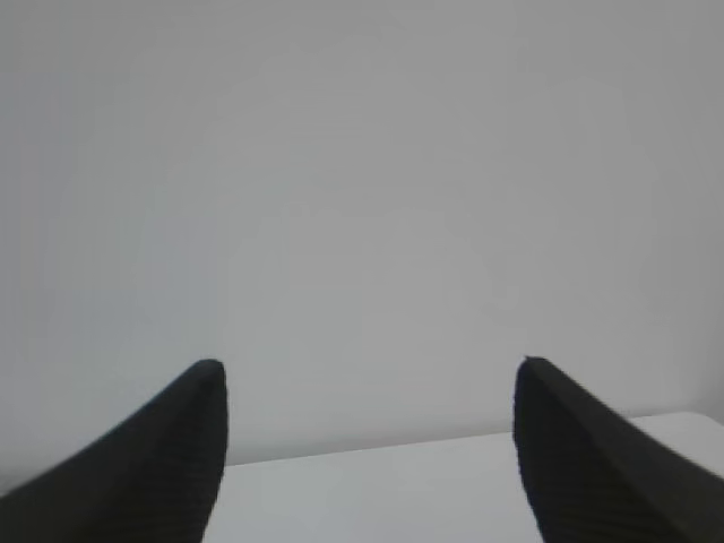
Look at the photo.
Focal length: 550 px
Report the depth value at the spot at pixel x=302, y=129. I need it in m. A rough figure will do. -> It's about 0.54 meters away.
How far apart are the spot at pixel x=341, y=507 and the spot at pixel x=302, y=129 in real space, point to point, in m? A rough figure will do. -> Approximately 0.38 meters.
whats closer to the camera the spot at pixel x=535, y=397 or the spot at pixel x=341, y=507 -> the spot at pixel x=535, y=397
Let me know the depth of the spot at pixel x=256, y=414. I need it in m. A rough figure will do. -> That's 0.64 meters.
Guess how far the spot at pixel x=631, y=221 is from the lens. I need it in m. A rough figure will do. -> It's 0.67 meters away.
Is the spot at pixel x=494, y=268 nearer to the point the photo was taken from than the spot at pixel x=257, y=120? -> No.
